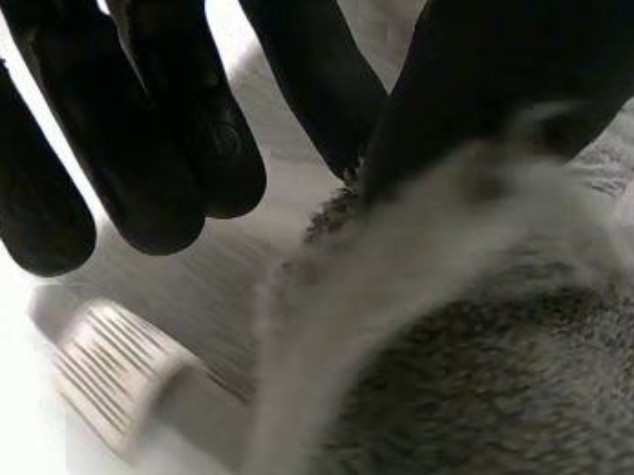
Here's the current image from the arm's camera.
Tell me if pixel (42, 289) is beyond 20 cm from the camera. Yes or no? Yes.
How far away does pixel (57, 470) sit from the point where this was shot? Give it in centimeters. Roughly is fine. 23 cm.
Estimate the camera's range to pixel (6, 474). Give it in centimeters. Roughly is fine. 23 cm.
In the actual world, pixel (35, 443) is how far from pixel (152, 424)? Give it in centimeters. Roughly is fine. 5 cm.
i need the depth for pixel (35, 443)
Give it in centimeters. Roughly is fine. 24 cm.
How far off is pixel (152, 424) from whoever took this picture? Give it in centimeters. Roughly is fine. 23 cm.
